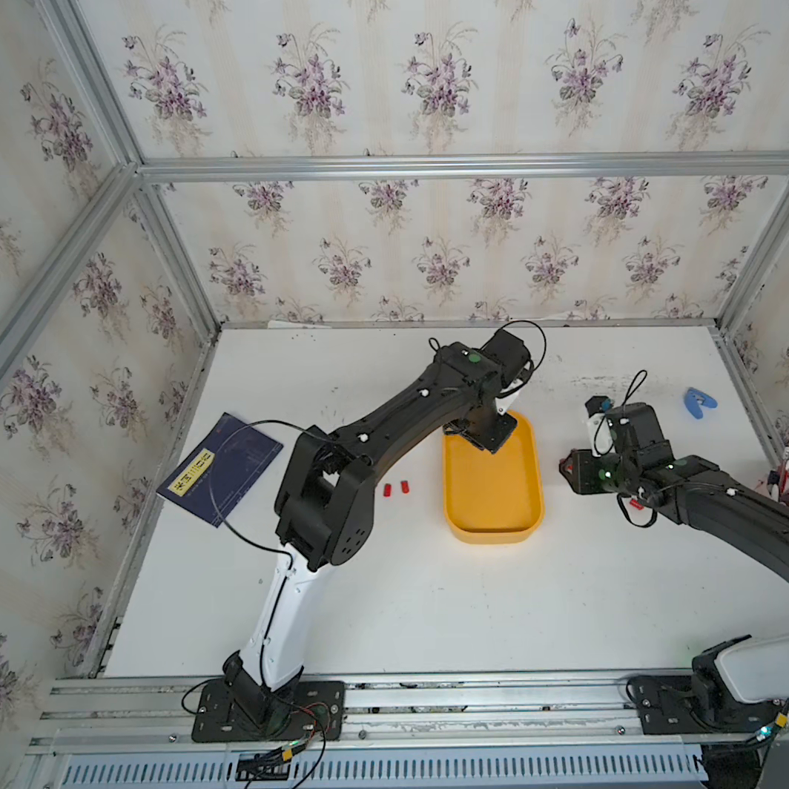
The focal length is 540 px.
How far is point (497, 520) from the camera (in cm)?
91.2
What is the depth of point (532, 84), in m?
0.89
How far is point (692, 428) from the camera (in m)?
1.07
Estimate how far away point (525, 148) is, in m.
0.98
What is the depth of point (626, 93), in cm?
90.6
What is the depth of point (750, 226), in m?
1.08
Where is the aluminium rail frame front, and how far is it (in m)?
(566, 744), 0.727 m
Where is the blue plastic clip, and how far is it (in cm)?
(692, 397), 108.5 cm
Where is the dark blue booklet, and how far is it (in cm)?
(209, 483), 96.2 cm
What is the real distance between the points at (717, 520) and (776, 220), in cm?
74.1
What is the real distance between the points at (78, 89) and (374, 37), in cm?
45.9
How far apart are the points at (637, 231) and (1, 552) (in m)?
1.16
